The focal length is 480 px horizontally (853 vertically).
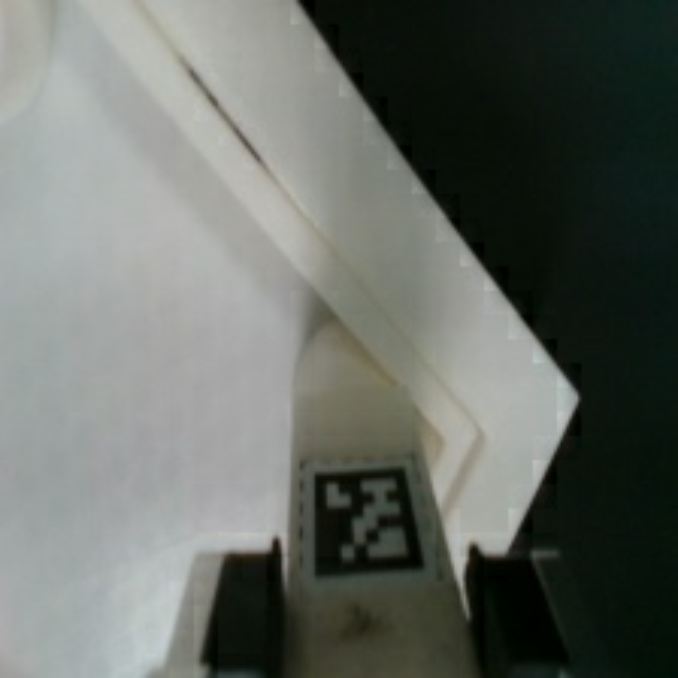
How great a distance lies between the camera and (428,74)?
0.461 feet

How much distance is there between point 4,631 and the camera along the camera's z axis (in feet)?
0.515

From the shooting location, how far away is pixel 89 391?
0.146m

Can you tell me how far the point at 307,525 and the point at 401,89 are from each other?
0.083m

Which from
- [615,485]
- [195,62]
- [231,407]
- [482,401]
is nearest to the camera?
[195,62]

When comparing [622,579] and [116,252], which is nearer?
[116,252]

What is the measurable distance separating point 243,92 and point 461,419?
0.075m

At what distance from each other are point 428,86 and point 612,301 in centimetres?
7.9

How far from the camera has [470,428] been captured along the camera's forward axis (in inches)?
5.28

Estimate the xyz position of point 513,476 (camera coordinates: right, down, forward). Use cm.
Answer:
(4.9, 2.3, 13.9)

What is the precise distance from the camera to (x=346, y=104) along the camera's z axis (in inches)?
4.36

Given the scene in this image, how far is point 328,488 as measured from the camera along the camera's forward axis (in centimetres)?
9.4

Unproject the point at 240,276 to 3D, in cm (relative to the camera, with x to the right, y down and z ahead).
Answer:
(-3.1, -1.0, 14.4)

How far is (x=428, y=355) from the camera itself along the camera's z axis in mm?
128

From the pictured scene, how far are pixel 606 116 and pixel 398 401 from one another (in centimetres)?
9.1

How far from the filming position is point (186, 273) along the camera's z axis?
0.142m

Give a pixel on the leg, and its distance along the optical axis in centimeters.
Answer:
(370, 510), 9.1 centimeters

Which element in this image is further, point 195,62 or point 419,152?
point 419,152
